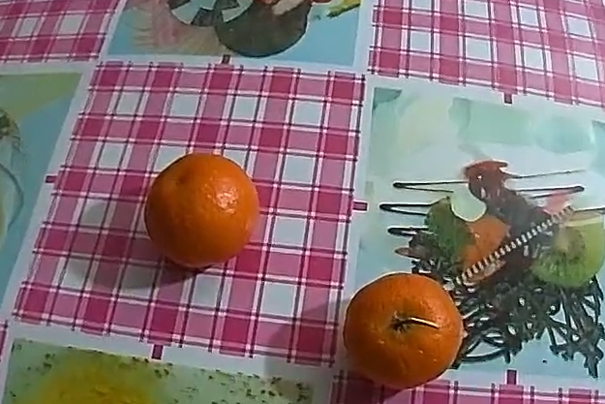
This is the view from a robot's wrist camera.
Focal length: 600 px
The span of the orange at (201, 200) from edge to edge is 0.04m.
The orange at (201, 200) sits 0.19m from the camera.
